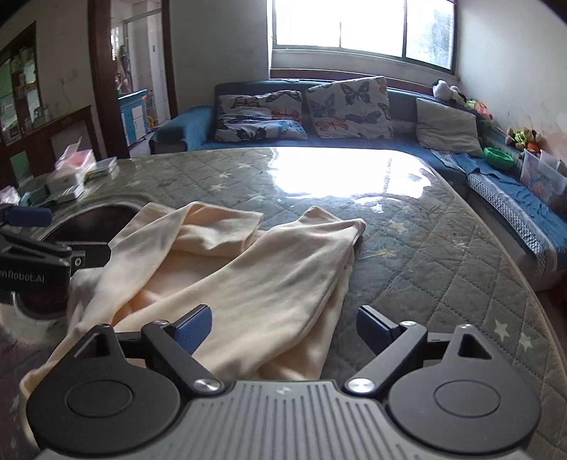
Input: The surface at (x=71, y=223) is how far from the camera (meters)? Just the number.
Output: 0.323
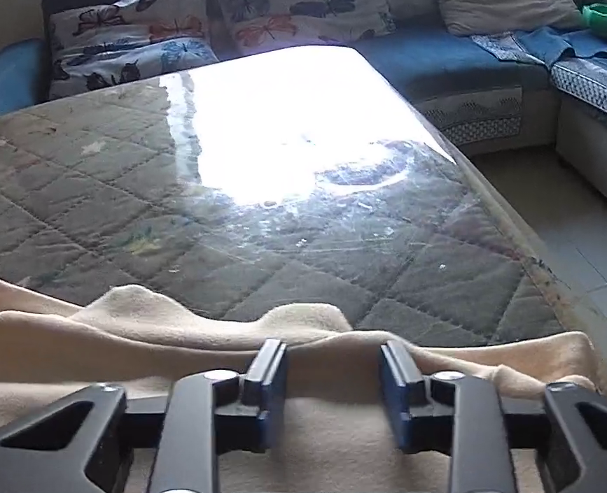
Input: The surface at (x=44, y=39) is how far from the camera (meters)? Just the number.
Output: 1.698
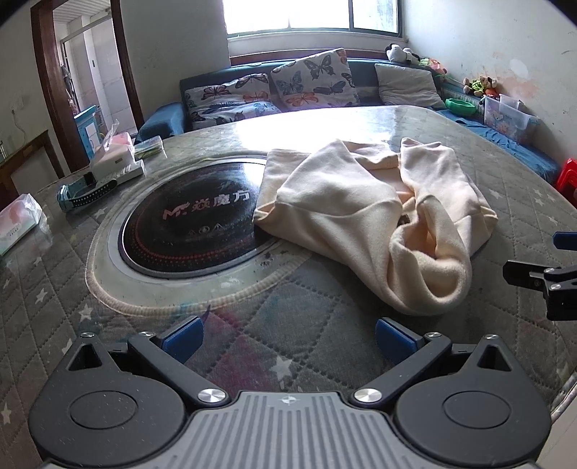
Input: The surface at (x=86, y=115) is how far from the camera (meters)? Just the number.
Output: 2.023
